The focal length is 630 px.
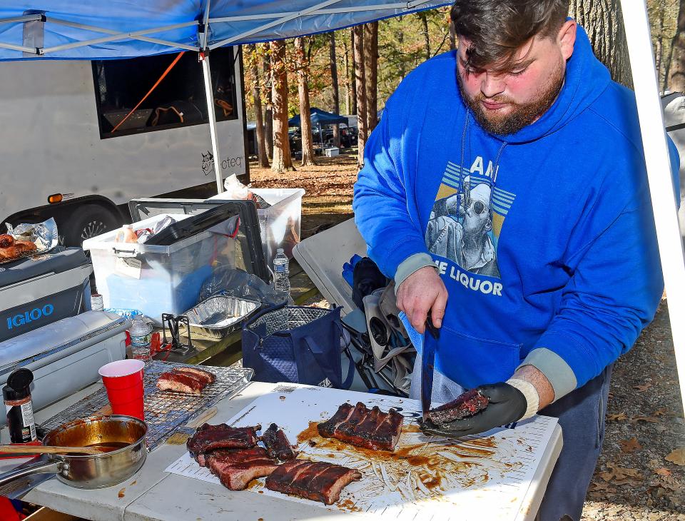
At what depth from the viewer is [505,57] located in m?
1.85

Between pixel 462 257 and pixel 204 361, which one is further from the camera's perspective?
pixel 204 361

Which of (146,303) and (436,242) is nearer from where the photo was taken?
(436,242)

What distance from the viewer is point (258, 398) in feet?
8.21

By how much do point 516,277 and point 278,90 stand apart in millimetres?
16304

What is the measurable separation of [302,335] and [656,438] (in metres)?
3.07

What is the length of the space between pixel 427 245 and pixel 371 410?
0.71m

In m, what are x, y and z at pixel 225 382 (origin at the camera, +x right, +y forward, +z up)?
(-0.49, 2.65, -0.51)

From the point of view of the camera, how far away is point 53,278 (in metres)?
2.79

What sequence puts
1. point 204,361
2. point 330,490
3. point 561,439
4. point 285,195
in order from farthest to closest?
point 285,195
point 204,361
point 561,439
point 330,490

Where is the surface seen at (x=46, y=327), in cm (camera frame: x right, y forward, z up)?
(-125, 266, -28)

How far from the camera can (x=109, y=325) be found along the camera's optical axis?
9.05 ft

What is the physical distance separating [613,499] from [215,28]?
531 centimetres

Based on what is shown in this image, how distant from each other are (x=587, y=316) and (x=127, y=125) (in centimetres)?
678

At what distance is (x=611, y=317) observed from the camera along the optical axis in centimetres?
206

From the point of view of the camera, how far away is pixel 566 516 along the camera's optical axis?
8.24 ft

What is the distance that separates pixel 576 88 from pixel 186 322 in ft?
8.36

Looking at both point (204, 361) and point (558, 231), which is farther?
point (204, 361)

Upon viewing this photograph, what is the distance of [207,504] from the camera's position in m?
1.85

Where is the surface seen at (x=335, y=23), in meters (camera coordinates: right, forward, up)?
(-0.07, 6.85, 2.56)

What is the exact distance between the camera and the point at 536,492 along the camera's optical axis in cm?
183

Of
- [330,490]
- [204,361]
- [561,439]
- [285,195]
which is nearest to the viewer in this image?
[330,490]

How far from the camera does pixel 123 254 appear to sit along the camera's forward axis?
3896 mm
